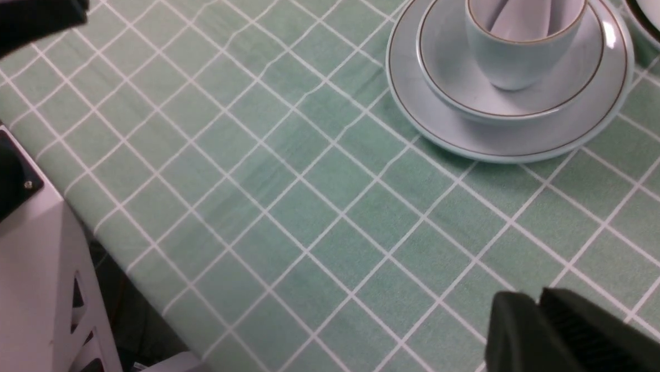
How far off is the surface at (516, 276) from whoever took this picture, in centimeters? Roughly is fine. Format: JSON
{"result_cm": 35}
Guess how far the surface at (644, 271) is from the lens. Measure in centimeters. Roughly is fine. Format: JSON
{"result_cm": 33}
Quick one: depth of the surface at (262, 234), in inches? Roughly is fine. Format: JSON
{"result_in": 15}
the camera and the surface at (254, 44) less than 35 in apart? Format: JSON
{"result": true}
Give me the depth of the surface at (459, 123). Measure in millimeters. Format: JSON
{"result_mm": 380}
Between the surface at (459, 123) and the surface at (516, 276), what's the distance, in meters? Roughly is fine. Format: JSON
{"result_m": 0.12}
